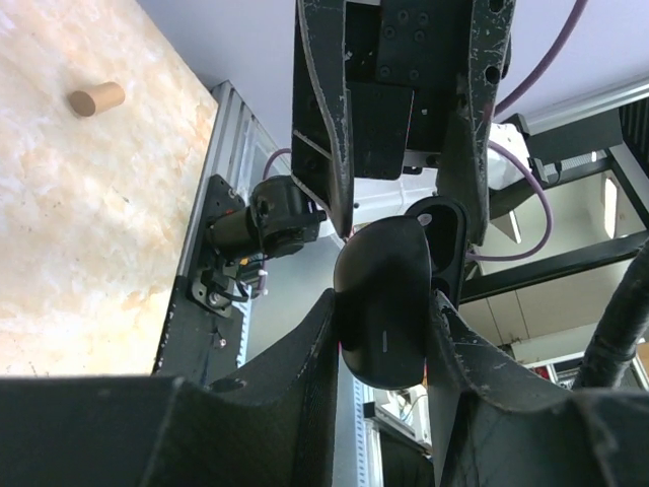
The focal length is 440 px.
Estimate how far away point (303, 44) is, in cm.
20.3
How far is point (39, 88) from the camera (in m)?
0.387
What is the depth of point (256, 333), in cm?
59.4
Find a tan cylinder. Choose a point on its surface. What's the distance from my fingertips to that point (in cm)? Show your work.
Where the fingertips would meet: at (385, 300), depth ≈ 14.9 cm
Tan cylinder: at (92, 100), depth ≈ 41.3 cm
Forward = object depth - fingertip depth = 41.3 - 14.9 = 26.4 cm
Right of the fingertips ≈ -27.9 cm
Down from the fingertips ≈ -15.5 cm
Distance = √(forward² + right² + down²) = √(26.4² + (-27.9)² + (-15.5)²) = 41.4 cm
